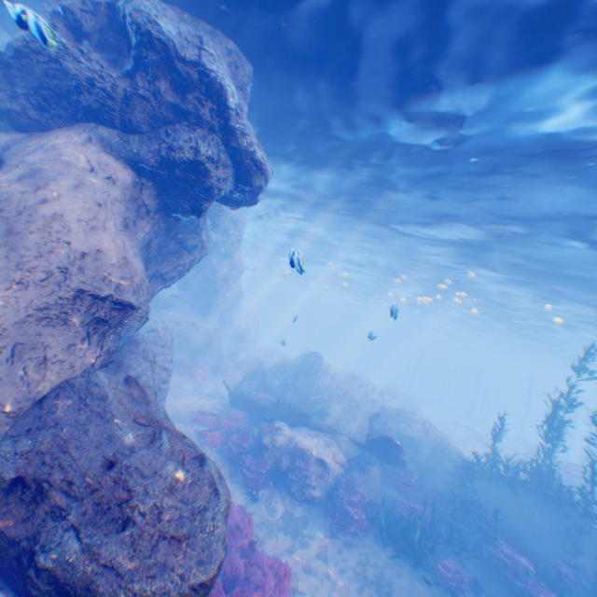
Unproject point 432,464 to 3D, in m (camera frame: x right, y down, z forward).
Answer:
(6.80, 8.41, 15.16)

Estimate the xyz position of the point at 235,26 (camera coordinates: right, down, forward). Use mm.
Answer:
(-1699, -7337, 8055)

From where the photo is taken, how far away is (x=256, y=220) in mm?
25344

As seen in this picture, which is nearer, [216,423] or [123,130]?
[123,130]

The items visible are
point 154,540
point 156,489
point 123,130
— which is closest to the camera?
point 154,540

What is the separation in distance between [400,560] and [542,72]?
48.6ft

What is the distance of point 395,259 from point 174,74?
19359 millimetres

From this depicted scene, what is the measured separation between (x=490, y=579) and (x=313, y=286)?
1816 inches

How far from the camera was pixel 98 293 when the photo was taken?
20.2 ft

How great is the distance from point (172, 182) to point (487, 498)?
55.9ft

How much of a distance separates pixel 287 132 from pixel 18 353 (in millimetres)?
11033

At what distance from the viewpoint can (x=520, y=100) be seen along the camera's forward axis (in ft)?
24.4

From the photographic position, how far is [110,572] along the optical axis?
3936 millimetres

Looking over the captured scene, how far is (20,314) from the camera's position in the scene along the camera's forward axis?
5.27m

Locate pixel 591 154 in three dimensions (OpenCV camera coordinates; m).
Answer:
(8.12, -3.99, 8.26)

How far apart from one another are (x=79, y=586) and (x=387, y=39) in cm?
1149

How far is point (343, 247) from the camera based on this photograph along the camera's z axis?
2459 centimetres

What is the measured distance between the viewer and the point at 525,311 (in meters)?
25.1

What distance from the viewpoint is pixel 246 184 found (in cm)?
906

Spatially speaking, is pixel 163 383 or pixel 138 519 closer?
pixel 138 519

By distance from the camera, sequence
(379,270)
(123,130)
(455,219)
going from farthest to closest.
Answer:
1. (379,270)
2. (455,219)
3. (123,130)

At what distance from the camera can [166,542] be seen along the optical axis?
4.36 metres

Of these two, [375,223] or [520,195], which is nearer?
[520,195]
